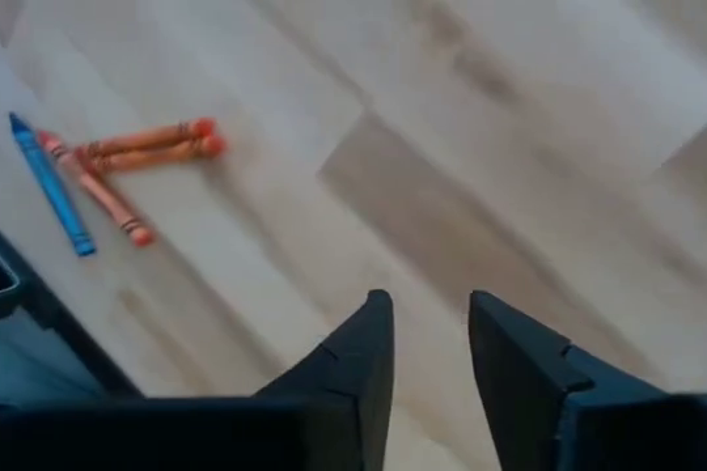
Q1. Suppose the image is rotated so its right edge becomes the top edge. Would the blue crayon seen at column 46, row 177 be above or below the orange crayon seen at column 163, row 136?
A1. below

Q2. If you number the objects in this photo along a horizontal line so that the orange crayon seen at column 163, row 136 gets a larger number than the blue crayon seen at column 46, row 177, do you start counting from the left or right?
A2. left

